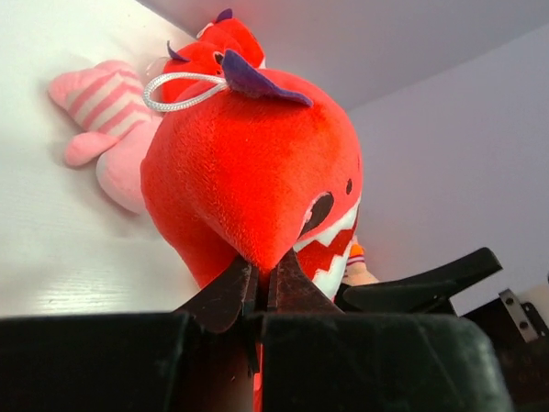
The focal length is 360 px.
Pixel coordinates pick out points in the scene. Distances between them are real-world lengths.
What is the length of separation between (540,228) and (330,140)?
0.628 meters

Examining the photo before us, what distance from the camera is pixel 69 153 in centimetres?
37.6

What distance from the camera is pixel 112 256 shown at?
0.406 m

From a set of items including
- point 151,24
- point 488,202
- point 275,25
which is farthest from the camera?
point 488,202

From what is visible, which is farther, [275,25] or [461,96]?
[461,96]

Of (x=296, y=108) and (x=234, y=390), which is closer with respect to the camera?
(x=234, y=390)

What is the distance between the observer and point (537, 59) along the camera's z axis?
0.627m

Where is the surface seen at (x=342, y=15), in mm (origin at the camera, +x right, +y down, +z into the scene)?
(111, -309, 577)

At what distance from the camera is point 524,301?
10.07 inches

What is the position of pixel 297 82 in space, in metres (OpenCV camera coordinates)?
(0.009, -0.047, 0.138)

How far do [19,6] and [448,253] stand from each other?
73.4 cm

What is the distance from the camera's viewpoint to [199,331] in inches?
1.64

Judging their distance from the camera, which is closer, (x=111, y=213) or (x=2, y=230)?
(x=2, y=230)

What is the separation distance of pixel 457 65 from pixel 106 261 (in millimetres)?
729

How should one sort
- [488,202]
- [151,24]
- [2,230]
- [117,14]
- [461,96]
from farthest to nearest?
[461,96], [488,202], [151,24], [117,14], [2,230]

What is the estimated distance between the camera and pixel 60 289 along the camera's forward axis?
35.6 cm

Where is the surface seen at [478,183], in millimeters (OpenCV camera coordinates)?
(382, -43, 658)

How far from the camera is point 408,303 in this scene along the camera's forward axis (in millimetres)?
278

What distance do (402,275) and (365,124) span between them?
1.159 feet

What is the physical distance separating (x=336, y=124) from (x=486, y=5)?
618 mm

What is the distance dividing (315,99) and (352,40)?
0.576 m

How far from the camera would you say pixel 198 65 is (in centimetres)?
46.3

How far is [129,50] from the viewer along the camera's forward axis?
49.4 cm
